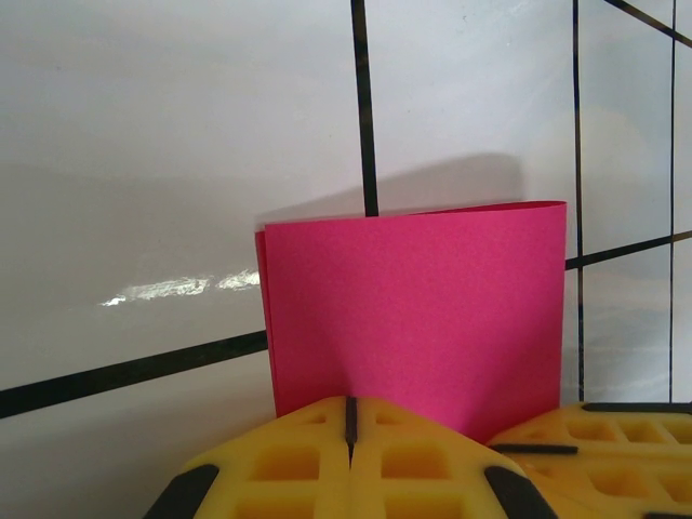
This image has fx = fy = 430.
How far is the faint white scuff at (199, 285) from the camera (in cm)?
7.4
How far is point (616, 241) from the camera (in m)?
0.178
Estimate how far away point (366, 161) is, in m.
0.097
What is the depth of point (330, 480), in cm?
6.1
